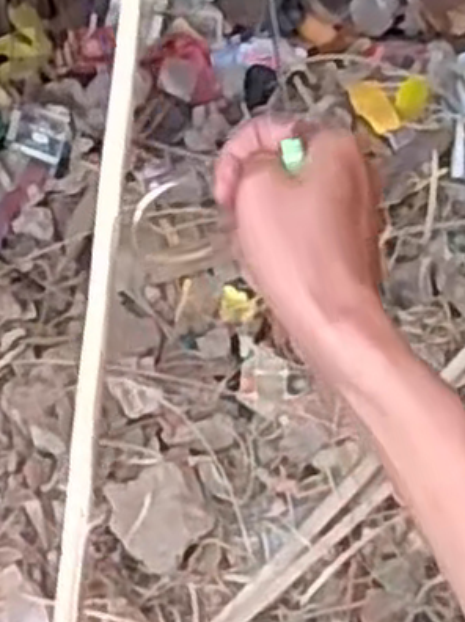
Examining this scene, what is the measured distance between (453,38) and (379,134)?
20.0 cm

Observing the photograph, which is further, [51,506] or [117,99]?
[51,506]

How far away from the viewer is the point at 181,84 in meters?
1.44

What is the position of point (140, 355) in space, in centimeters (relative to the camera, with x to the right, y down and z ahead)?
(-10.2, 4.9, 124.2)

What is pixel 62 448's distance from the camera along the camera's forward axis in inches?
46.58

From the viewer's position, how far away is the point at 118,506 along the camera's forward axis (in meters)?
1.16

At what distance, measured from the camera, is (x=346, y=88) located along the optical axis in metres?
1.43

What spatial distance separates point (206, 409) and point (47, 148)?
0.43m

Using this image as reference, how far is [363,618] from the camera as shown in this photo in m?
1.06

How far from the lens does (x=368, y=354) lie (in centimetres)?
48.2

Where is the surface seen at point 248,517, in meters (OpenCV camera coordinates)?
(0.016, 0.204, 1.126)

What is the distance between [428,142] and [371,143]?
0.220ft

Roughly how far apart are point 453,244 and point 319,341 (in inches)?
32.87

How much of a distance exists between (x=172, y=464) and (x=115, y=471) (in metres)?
0.07

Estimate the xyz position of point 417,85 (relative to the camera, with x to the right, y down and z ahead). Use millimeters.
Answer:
(230, -283, 1424)

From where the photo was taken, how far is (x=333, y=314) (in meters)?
0.49

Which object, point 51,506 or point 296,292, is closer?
point 296,292

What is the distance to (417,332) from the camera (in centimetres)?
123.5

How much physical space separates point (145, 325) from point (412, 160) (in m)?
0.37

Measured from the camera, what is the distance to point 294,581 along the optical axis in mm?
1076
